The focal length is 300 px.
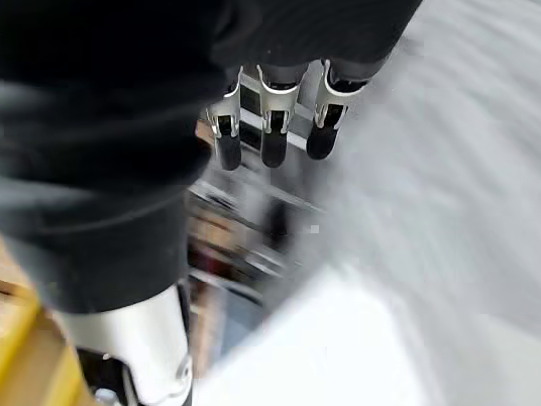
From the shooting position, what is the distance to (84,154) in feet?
0.169

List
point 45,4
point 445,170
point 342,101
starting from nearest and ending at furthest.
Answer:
1. point 45,4
2. point 342,101
3. point 445,170

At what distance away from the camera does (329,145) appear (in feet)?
0.574

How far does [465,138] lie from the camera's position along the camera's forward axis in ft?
2.773

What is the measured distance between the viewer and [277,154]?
0.176 m

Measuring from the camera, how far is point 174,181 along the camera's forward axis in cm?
6.2

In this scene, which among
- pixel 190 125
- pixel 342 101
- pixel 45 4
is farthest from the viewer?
pixel 342 101

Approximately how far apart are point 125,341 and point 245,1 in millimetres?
78

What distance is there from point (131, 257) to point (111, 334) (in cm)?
2.2

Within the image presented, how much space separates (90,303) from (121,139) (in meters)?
0.038

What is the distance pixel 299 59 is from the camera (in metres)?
0.073

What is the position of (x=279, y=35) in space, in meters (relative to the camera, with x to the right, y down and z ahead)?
(0.002, -0.035, 0.066)

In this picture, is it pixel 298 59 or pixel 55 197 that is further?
pixel 298 59

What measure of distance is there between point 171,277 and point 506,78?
105.9cm

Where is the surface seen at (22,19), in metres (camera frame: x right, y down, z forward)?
(-0.034, -0.025, 0.040)

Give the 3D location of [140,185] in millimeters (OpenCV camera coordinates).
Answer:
(-25, -3, 58)

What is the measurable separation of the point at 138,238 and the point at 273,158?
0.401 feet

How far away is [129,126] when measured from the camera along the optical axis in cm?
5.2

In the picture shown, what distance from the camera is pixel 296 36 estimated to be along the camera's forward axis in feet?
0.221

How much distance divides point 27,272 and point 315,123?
131mm

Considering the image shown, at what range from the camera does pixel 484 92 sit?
0.853 meters

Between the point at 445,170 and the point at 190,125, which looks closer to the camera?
the point at 190,125

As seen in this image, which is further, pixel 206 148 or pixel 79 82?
pixel 206 148
